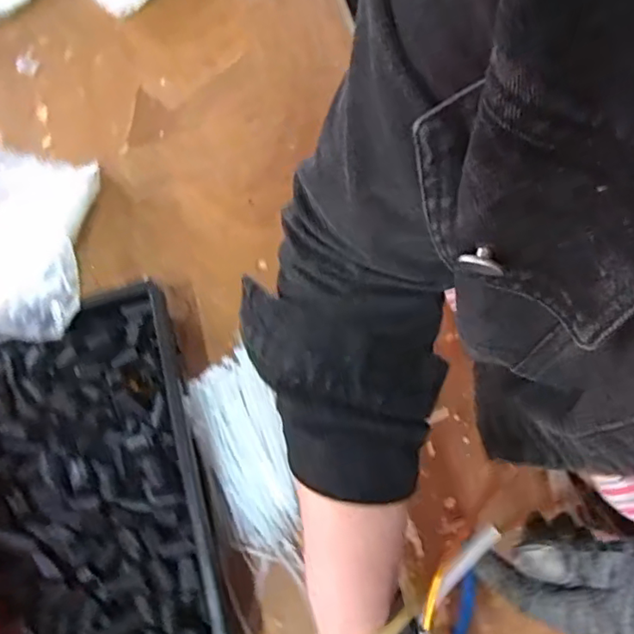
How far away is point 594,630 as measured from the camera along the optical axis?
0.968ft

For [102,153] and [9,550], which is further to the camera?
[102,153]

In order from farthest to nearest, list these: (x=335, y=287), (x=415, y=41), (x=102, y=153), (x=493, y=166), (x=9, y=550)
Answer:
(x=102, y=153) > (x=9, y=550) > (x=335, y=287) > (x=415, y=41) > (x=493, y=166)

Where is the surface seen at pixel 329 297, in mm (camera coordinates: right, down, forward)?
(8, -10, 291)

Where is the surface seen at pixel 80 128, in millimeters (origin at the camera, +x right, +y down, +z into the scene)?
(-270, -218, 711)

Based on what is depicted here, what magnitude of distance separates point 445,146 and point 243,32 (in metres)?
0.613

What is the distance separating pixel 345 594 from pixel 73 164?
0.570m

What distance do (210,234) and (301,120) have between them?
17.0 cm

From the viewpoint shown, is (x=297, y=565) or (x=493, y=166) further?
(x=297, y=565)

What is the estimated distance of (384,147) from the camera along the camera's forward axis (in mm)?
231

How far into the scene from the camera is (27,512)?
0.521 m

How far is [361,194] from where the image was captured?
9.94 inches

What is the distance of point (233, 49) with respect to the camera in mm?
716

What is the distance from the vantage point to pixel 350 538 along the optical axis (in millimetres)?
336

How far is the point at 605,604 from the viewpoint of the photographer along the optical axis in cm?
29.1

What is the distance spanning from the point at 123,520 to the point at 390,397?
33.2 centimetres

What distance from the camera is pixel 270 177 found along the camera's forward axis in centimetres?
66.1

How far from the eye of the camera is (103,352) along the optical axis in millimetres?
576

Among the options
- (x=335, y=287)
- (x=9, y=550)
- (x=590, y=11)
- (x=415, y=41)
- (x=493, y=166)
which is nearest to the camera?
(x=590, y=11)

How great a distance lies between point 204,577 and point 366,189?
1.270 ft

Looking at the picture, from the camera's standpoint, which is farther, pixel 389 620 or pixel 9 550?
pixel 9 550

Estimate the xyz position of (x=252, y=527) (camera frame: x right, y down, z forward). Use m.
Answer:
(-0.059, 0.200, 0.544)

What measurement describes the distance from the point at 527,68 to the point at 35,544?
53.7cm
